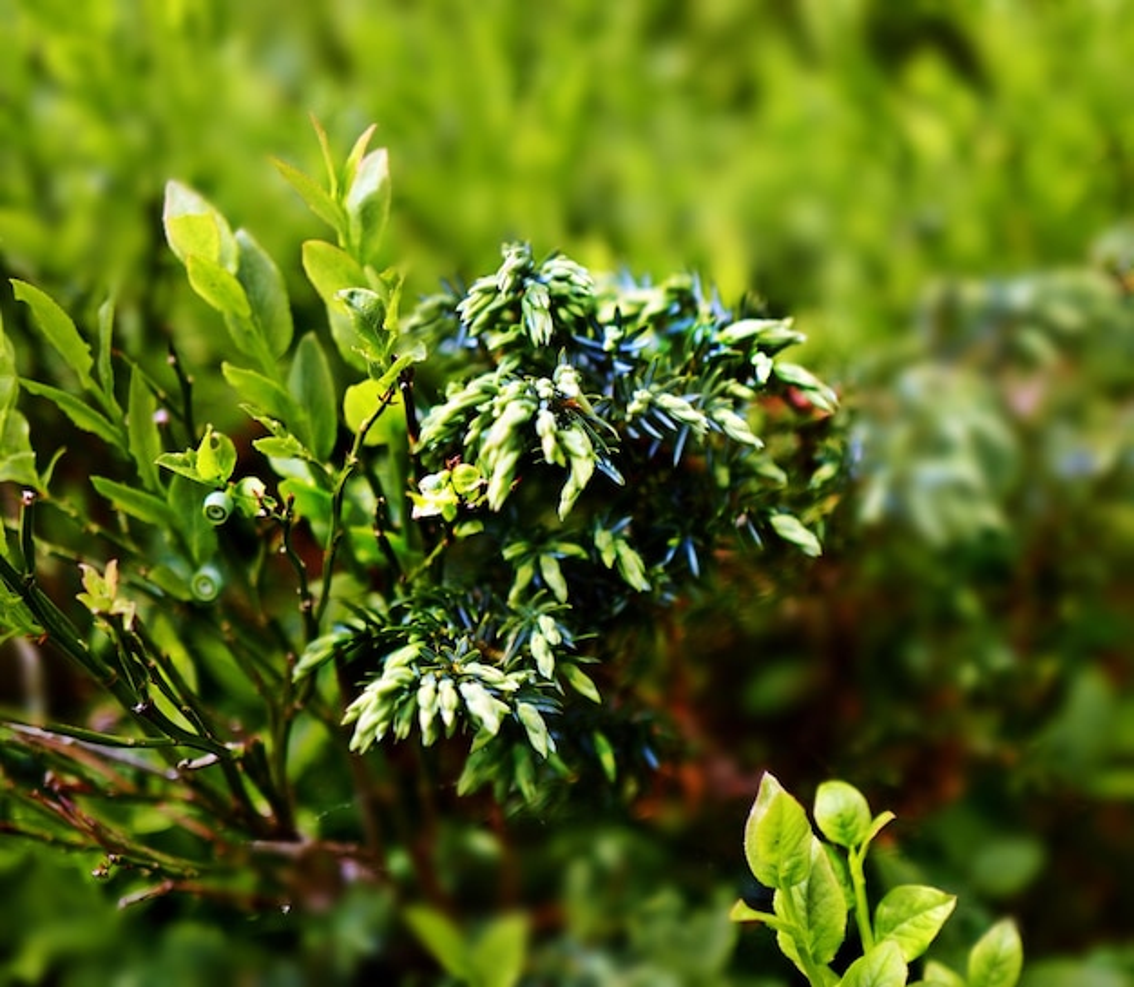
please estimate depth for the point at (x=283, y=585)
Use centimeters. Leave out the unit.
37.8
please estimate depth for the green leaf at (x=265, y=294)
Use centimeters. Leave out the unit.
30.8
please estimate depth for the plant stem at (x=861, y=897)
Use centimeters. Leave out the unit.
29.8
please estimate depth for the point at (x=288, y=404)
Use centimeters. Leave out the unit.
29.8
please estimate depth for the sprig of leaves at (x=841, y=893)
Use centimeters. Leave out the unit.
28.8
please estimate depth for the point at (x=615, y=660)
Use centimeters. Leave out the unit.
32.0
